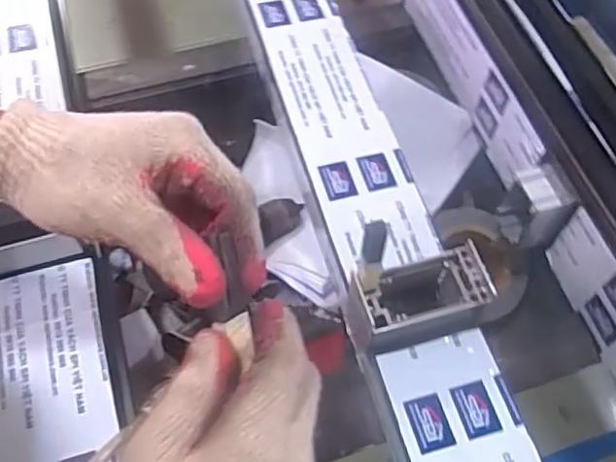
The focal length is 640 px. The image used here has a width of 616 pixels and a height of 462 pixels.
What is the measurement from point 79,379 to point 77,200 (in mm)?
263

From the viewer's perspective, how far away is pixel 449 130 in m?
0.75

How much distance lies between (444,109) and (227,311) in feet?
1.60

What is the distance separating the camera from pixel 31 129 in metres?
0.32

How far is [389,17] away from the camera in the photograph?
2.721 feet

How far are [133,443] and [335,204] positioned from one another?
0.36 m

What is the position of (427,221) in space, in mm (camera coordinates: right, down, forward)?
(114, -9, 609)

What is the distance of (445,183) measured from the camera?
76.0 cm

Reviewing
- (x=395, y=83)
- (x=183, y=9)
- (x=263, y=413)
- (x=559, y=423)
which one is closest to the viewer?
(x=263, y=413)

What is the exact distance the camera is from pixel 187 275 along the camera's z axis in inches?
12.48

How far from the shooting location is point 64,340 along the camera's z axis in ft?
1.78

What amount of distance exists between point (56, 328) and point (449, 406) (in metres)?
0.34

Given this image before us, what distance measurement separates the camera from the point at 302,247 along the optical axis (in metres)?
0.70

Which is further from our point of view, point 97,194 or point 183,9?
point 183,9

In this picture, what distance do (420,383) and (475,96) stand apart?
0.34 m

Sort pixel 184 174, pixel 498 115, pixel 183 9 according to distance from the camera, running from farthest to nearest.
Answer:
1. pixel 183 9
2. pixel 498 115
3. pixel 184 174

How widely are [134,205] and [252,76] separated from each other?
50.2cm

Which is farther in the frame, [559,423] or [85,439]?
[559,423]

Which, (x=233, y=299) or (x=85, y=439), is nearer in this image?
(x=233, y=299)

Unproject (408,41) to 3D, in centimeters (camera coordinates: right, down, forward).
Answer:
(13.2, -25.0, 83.9)

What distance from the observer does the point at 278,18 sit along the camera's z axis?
29.24 inches

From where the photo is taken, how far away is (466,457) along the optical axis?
49.9cm

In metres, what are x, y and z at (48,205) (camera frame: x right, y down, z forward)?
(-0.129, -0.013, 0.316)
